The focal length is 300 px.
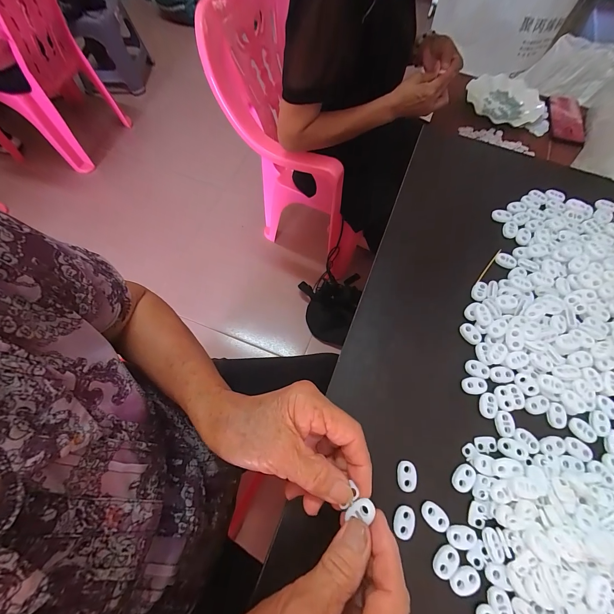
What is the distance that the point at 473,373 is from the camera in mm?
284

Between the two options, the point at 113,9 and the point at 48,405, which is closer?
the point at 48,405

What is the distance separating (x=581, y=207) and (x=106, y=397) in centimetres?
53.7

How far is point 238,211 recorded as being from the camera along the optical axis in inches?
78.19

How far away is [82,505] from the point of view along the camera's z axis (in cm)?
20.8

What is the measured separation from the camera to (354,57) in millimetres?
696

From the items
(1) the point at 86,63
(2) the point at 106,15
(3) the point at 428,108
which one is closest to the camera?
(3) the point at 428,108

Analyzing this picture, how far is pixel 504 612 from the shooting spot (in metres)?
0.217

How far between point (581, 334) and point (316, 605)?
0.322 meters

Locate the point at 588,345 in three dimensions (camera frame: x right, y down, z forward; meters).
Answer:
(0.271, 0.037, 0.288)

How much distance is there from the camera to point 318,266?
1.215 meters

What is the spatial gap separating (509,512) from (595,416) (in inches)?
5.00

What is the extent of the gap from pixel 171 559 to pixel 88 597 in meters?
0.074

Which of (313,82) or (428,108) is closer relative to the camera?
(428,108)

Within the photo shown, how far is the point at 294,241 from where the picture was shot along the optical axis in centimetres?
130.6

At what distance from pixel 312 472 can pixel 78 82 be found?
231.8 centimetres

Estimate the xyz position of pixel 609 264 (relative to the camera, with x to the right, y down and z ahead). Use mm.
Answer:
(322, -45, 319)

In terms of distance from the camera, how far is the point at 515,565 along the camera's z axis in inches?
8.74

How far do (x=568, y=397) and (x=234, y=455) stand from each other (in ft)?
0.966

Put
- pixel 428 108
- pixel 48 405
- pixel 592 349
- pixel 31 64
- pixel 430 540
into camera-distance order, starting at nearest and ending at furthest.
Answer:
pixel 48 405
pixel 430 540
pixel 592 349
pixel 428 108
pixel 31 64

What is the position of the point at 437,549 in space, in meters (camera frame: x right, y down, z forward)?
(0.101, 0.188, 0.233)

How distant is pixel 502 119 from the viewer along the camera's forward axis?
0.748 meters

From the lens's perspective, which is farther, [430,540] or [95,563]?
[430,540]
